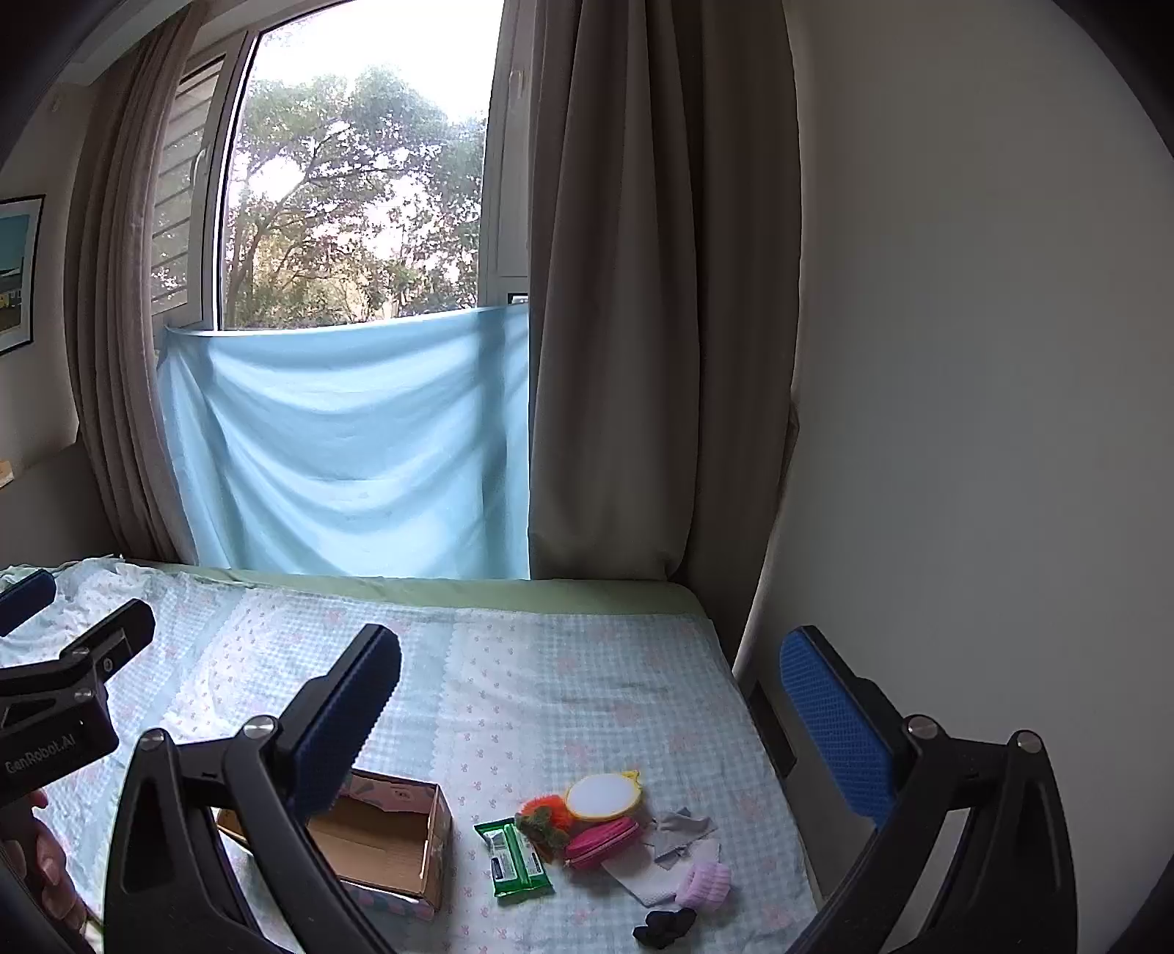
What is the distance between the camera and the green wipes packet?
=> 422 millimeters
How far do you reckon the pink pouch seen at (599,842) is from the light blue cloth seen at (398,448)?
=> 1022 millimeters
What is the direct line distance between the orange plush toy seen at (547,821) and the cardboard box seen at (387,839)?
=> 238 millimeters
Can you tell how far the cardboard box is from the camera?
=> 451 millimeters
